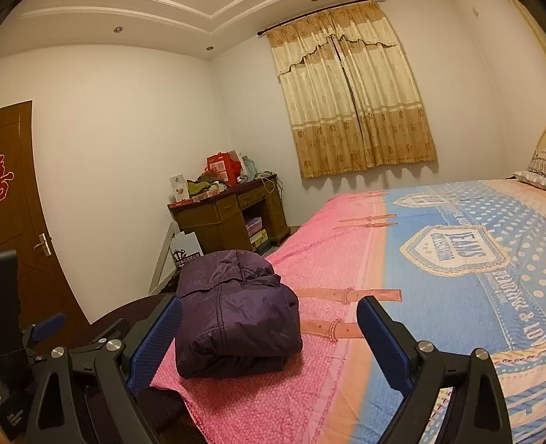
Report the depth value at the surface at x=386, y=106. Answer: 1.76 m
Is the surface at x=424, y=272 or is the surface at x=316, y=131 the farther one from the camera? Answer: The surface at x=316, y=131
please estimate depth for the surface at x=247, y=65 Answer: 2.29 m
